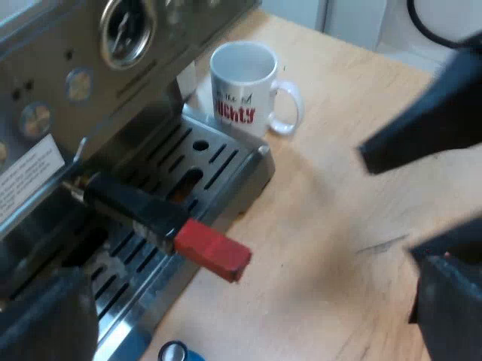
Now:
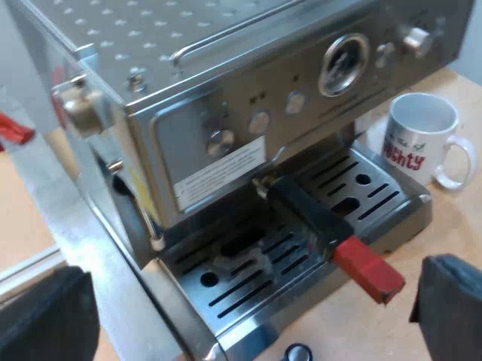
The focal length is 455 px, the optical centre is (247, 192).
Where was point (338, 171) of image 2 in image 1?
[174, 142]
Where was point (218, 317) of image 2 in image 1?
hidden
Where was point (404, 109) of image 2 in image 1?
[225, 62]
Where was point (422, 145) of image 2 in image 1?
[249, 96]
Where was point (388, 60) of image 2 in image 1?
[181, 13]
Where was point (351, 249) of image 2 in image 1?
[190, 235]
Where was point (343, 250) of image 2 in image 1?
[182, 239]
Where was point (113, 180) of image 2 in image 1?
out of view
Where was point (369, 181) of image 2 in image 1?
[207, 146]
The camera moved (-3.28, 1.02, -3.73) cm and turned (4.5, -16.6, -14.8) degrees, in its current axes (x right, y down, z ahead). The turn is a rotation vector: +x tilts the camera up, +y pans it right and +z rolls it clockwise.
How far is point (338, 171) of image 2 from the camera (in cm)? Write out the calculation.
Match in image 1: (174, 142)
Lens distortion: small
Without the rotation = (174, 142) rotated by (-4.5, 16.6, 14.8) degrees = (316, 178)
Disparity in x = 316 - 338 = -22 px
Pixels from centre = 316 - 247 = 69 px
Depth = (focal length * move right - pixels from centre * move ahead) / disparity = (455 * (-3.28) - 69 * (-3.73)) / (-22) = (-1492.4 - (-257.37)) / (-22) = -1235.03 / (-22) = 56.1 cm
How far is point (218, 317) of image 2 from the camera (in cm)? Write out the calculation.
Match in image 1: hidden, so can't triangulate
Depth: about 43.5 cm
